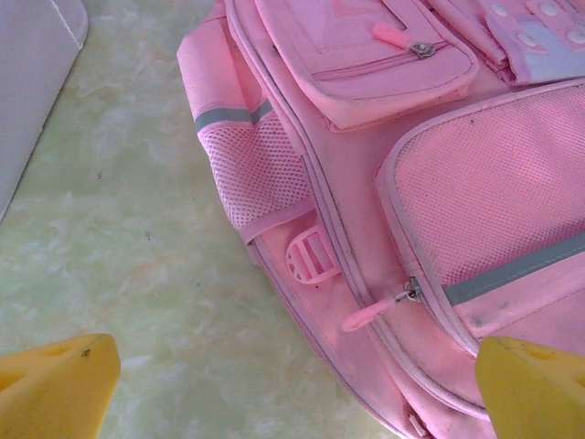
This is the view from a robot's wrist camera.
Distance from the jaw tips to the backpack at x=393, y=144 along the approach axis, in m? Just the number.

0.137

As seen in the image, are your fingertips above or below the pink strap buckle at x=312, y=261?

below

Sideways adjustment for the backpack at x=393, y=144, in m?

right 0.055

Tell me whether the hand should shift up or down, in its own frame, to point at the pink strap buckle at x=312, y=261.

down

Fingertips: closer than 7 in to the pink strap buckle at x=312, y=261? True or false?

true

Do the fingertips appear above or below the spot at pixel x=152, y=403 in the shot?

above

